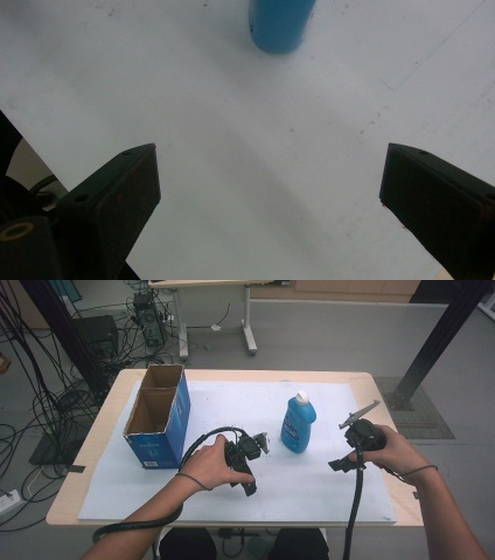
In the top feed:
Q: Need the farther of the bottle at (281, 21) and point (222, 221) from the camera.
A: Point (222, 221).
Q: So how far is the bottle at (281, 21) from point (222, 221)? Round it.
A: 22cm.
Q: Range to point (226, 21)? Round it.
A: 31cm.
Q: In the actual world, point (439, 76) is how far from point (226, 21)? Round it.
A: 26cm.
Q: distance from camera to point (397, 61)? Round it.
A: 30cm.
